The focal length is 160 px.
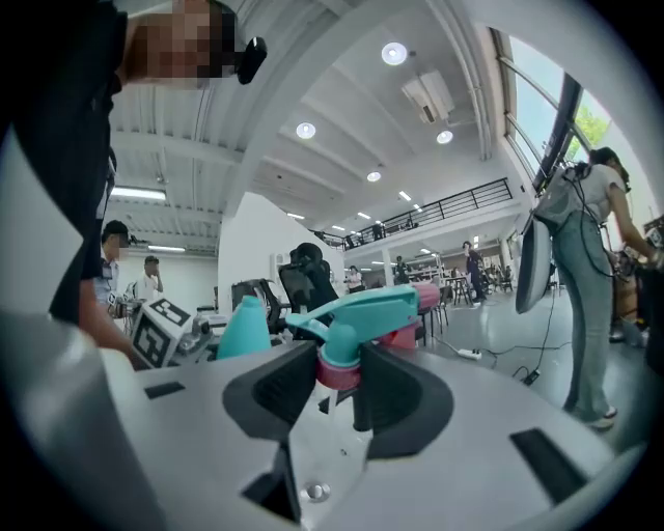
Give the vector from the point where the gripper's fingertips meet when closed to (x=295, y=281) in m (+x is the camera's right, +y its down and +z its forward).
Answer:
(-0.364, 0.088, 1.237)

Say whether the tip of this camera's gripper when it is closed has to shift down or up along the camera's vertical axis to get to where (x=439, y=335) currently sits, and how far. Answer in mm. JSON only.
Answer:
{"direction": "down", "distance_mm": 907}

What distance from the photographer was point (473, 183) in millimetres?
3893

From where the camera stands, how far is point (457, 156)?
4006mm

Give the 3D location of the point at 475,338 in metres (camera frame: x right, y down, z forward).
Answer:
(1.645, 0.873, 1.415)

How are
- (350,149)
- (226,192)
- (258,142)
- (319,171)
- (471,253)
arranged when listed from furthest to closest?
(319,171)
(350,149)
(471,253)
(226,192)
(258,142)

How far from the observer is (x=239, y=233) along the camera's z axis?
3.007 m

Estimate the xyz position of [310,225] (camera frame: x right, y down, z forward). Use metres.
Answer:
(-1.495, -2.230, 8.544)

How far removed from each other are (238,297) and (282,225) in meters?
2.574

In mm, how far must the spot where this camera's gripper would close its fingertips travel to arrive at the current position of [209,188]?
3140

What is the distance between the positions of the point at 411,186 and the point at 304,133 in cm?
432.9

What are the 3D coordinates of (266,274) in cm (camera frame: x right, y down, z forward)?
(-169.7, 21.0, 354.2)

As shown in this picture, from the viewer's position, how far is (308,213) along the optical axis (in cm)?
809.4

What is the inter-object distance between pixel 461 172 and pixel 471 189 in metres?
0.730

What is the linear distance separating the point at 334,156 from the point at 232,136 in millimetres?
4688

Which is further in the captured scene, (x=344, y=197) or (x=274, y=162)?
(x=344, y=197)

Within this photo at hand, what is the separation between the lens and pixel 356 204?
23.456 ft

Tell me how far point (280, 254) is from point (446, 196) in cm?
575.8

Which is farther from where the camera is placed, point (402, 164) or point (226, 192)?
point (402, 164)

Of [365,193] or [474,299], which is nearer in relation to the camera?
[474,299]

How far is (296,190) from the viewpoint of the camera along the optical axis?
265.92 inches

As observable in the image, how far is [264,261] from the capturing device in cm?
354.7

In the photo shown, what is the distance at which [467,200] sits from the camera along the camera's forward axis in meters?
4.118

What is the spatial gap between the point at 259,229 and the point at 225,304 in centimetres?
195.2

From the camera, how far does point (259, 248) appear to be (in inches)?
138.21

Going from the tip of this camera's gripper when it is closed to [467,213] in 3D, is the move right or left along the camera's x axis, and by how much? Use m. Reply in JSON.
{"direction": "right", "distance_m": 4.154}

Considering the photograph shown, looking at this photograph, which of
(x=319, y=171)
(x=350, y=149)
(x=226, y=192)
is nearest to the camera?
(x=226, y=192)
